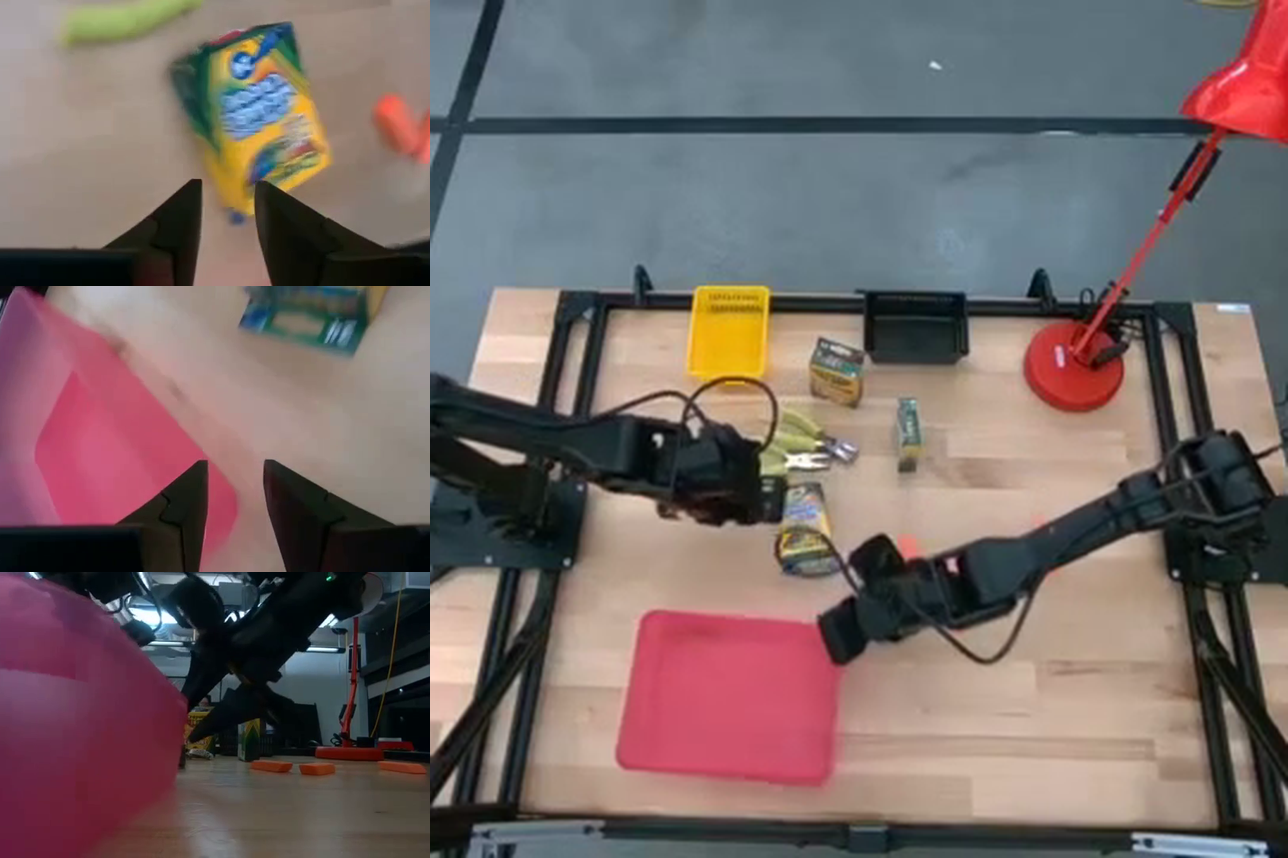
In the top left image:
<question>How much does the wrist need to advance for the fingertips to be even with the yellow-green implement at (130, 17)?</question>
<answer>Around 6.2 centimetres.</answer>
<question>How much left-right adjustment before the fingers are lined up with the yellow-green implement at (130, 17)?</question>
<answer>Left: 4.5 centimetres.</answer>
<question>For the yellow-green implement at (130, 17), give the up-or-down offset from the gripper's boresight in the wrist image.</question>
<answer>Up: 6.4 centimetres.</answer>
